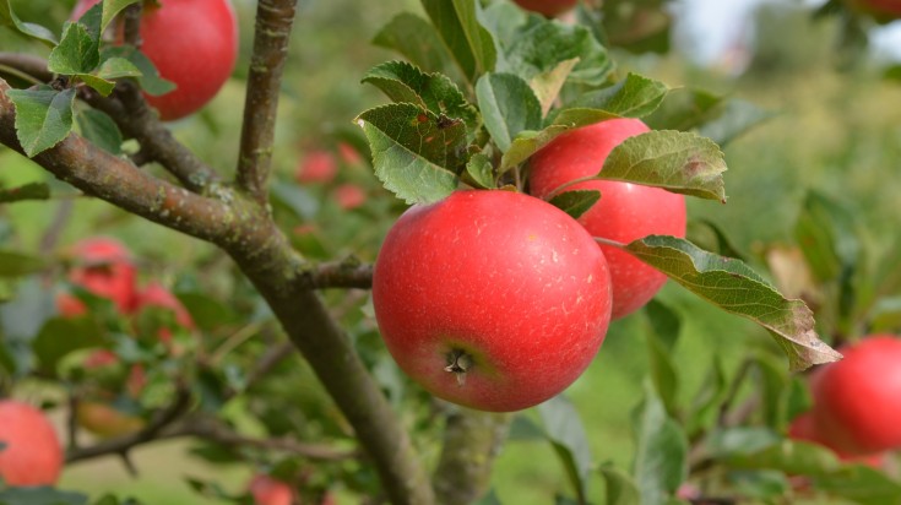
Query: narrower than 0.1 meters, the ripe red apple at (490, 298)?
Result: yes
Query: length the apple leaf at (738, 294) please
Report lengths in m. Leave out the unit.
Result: 0.072
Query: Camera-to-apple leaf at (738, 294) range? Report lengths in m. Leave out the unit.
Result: 0.442
